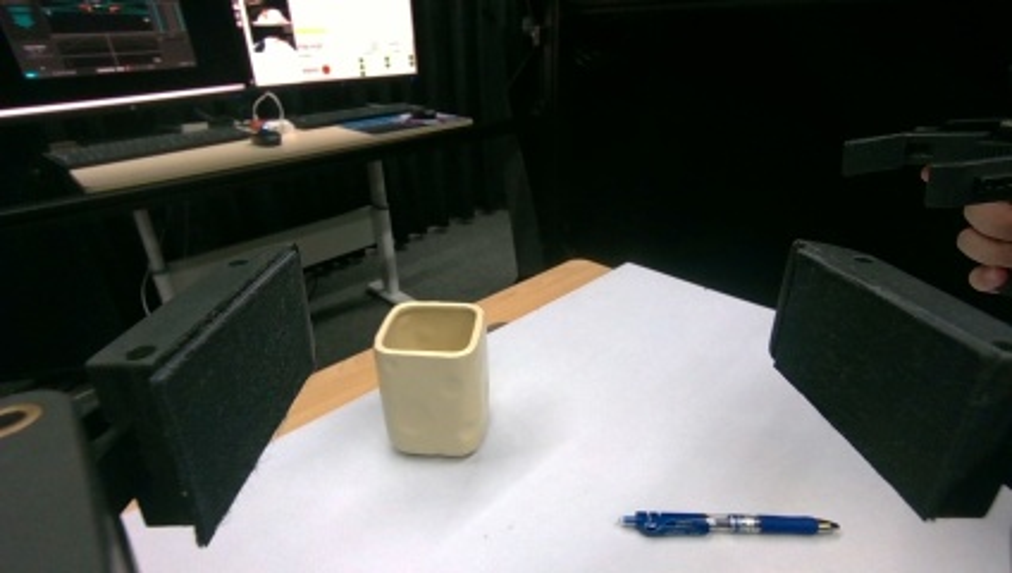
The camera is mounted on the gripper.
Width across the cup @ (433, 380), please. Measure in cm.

8.6

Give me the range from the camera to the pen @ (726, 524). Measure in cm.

36.3

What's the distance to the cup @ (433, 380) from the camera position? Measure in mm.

393

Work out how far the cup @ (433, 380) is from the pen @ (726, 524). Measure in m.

0.233

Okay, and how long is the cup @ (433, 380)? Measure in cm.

12.8

